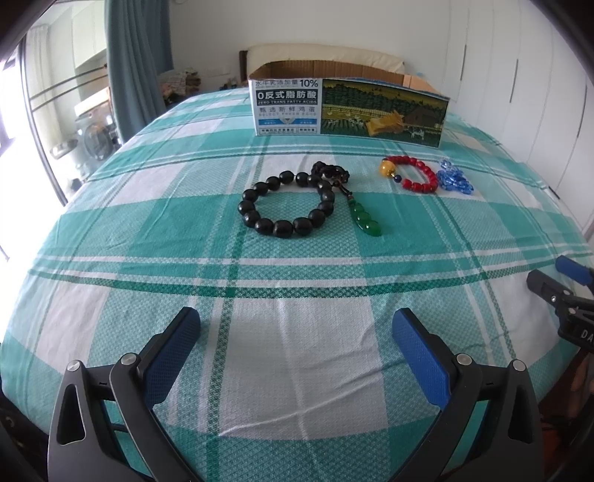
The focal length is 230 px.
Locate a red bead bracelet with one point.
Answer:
(414, 174)

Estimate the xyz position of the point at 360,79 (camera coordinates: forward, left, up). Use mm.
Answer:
(216, -79, 201)

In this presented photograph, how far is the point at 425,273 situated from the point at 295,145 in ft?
0.667

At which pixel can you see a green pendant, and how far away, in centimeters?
(366,219), 15.9 centimeters

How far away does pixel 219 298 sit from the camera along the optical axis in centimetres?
12.1

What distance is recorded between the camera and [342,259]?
0.460ft

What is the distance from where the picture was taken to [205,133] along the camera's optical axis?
0.996ft

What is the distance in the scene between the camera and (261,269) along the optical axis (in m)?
0.135

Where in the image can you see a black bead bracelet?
(286, 206)

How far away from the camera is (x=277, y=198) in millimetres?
182

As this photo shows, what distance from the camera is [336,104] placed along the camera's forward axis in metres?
0.245

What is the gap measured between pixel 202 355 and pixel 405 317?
100 millimetres

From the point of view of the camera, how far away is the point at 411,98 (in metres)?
0.225

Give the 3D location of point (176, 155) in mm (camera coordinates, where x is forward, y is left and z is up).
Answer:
(255, 154, 118)

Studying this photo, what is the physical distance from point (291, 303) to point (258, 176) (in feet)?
0.438

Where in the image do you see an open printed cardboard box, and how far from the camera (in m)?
(349, 108), 0.248 m

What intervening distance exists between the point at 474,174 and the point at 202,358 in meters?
0.356

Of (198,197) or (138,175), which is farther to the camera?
(138,175)

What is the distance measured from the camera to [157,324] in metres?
0.107

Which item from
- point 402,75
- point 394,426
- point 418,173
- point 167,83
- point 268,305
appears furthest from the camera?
point 167,83

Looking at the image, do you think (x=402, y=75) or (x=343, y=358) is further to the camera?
(x=402, y=75)
